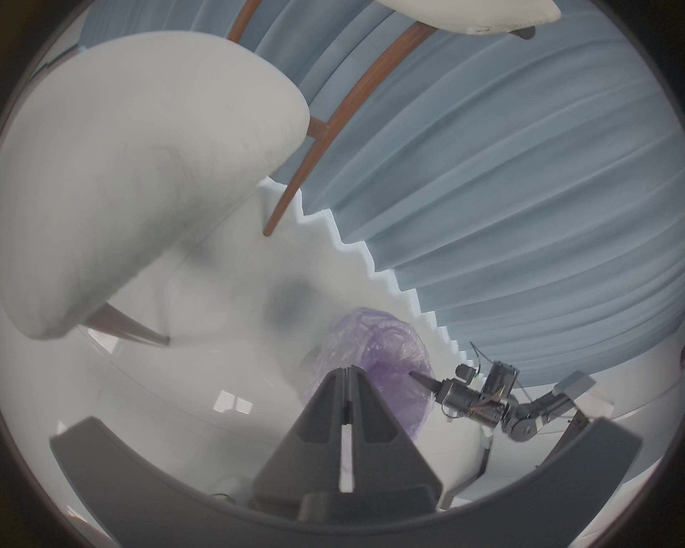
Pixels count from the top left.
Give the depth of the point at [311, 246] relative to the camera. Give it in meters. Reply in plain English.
The range from the camera to the point at [311, 246] is 0.662 m.
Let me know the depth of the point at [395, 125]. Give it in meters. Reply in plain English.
The distance between the lens and the point at [395, 125] is 0.352 m.
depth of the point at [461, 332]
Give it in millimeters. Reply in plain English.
The estimated depth of the point at [461, 332] from the camera is 1012 mm.
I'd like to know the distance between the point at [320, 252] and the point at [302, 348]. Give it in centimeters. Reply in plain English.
The actual distance between the point at [320, 252] and the point at [302, 348] is close to 34.8 cm.
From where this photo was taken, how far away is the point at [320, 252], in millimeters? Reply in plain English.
Seen from the camera, the point at [320, 252] lies at a depth of 683 mm.
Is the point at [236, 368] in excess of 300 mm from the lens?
Yes.
